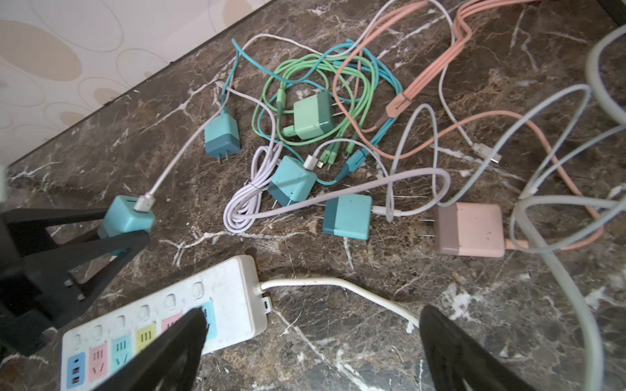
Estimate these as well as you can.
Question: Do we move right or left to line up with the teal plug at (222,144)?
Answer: left

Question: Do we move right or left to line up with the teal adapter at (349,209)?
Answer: right

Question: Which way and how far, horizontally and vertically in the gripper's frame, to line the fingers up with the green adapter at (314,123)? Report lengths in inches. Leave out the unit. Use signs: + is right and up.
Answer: 0.2, 1.7

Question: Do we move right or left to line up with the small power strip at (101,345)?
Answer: left

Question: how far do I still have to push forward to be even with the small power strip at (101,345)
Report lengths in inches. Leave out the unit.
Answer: 4.2

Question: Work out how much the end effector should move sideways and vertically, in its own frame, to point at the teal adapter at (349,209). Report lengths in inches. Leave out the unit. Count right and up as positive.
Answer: 1.5, -0.9

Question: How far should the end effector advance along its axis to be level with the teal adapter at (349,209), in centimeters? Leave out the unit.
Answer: 12.3

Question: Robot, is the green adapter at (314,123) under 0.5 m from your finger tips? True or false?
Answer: True.

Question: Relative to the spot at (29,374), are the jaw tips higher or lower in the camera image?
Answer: Higher.

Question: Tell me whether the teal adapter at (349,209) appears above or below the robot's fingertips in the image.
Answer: Above.

